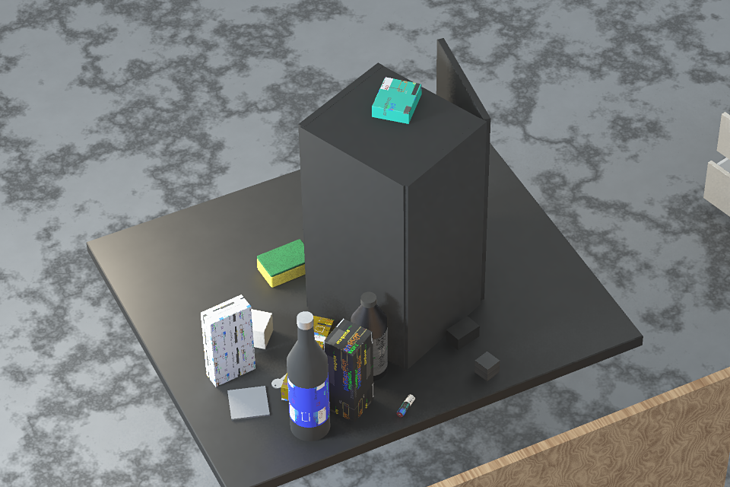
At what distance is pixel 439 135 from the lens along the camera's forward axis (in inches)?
158.31

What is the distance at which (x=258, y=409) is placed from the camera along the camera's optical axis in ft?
13.774

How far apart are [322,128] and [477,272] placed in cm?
48.3

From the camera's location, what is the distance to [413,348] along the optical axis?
4.246 metres

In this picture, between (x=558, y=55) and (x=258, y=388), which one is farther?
(x=558, y=55)

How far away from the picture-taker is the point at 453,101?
421.2 centimetres

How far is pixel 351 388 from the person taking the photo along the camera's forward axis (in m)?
4.110

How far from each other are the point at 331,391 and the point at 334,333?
134 mm

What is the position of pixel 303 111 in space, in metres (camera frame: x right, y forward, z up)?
(-0.162, 5.812, 0.349)

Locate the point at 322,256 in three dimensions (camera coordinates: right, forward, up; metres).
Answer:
(-0.083, 4.242, -0.024)

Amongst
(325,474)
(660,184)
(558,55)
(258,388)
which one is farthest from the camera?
(558,55)

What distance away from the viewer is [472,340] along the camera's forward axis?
4.321 m

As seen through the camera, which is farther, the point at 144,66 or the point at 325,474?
the point at 144,66

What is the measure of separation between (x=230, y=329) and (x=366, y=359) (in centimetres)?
26.8

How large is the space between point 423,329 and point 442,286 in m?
0.094

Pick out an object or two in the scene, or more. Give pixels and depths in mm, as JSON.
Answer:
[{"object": "tile", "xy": [248, 402], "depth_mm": 4210}, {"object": "box", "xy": [350, 369], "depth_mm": 4074}]

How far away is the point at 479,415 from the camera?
16.593ft

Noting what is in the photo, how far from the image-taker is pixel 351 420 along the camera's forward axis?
417.7 cm
